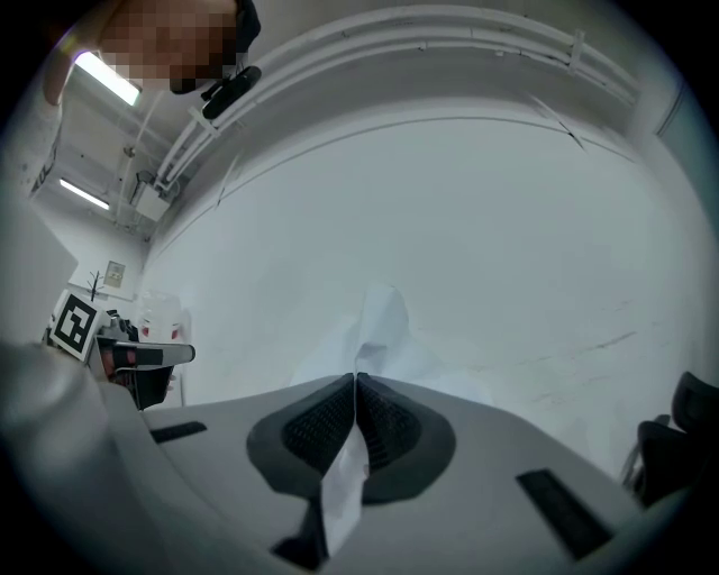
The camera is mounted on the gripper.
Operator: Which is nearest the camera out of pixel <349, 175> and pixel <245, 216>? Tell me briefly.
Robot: Between pixel <349, 175> and pixel <245, 216>, the one closer to the camera is pixel <349, 175>.
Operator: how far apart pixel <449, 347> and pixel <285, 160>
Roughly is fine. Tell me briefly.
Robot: Going straight from pixel <449, 347> to pixel <285, 160> covers 125 centimetres.
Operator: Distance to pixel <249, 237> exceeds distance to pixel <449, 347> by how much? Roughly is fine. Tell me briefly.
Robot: Depth-wise, pixel <249, 237> exceeds pixel <449, 347> by 36 centimetres.
